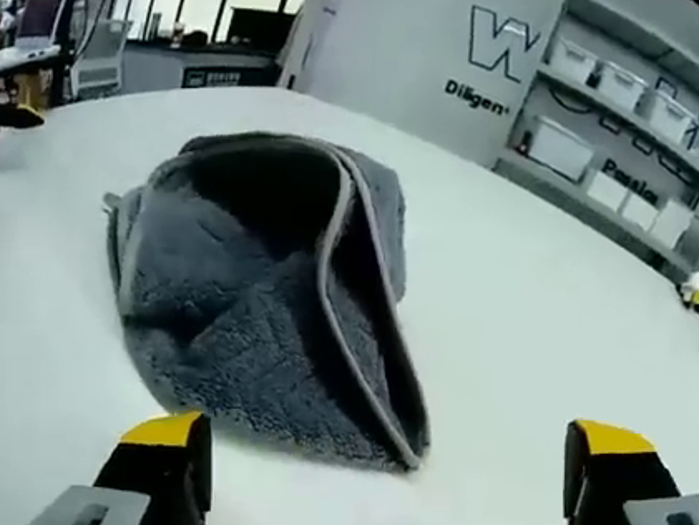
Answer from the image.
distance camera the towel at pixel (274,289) About 0.19 metres.
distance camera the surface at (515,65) About 2.02 metres.
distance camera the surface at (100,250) About 0.24 metres.
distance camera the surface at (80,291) About 0.20 metres.
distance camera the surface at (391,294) About 0.18 metres.
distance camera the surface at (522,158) About 1.80 metres.
